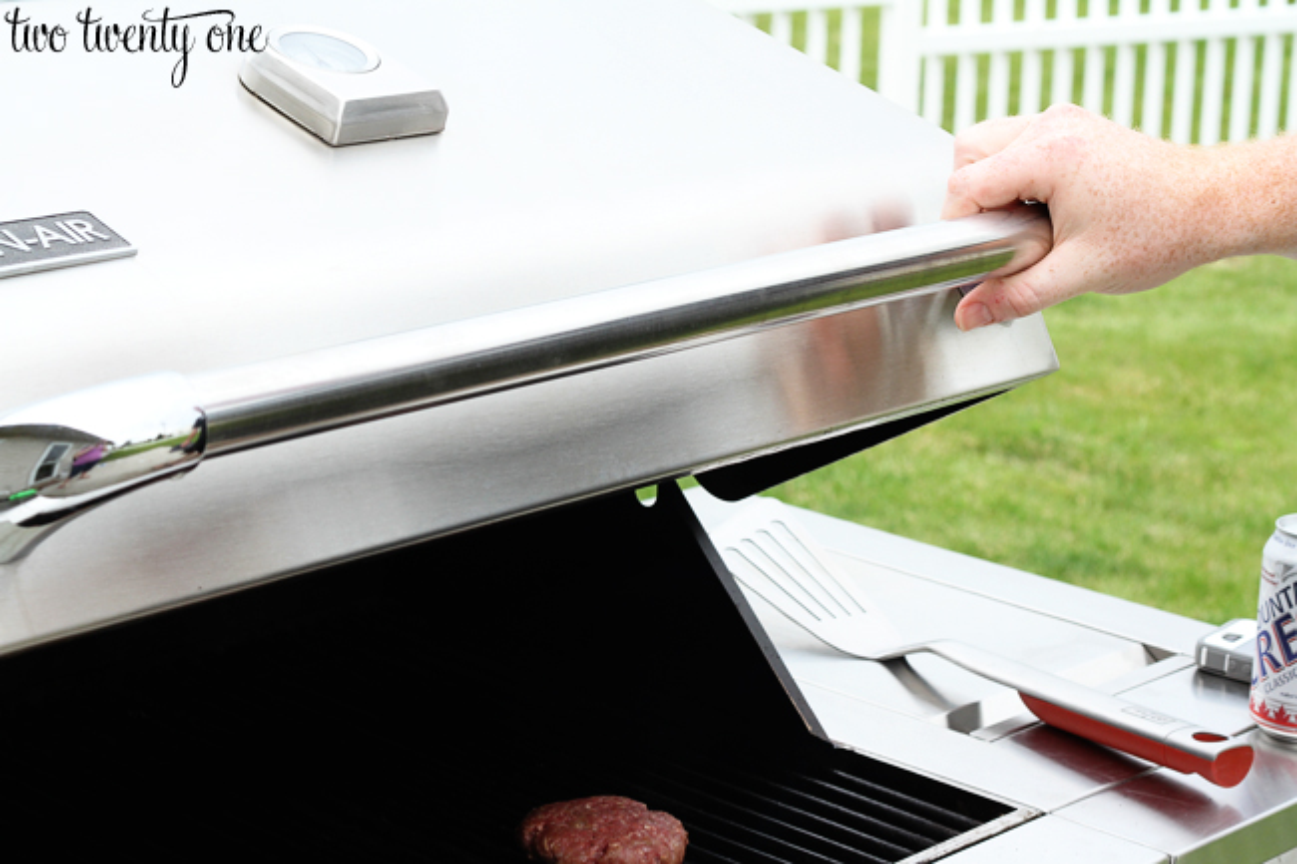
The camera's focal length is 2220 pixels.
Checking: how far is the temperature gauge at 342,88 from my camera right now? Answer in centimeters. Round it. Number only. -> 101
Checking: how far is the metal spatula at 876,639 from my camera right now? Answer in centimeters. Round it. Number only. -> 133
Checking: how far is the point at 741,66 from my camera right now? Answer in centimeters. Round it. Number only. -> 116
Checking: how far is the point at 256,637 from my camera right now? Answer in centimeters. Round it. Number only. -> 134
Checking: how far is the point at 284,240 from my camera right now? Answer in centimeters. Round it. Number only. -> 94
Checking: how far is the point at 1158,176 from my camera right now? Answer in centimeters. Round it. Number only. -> 103
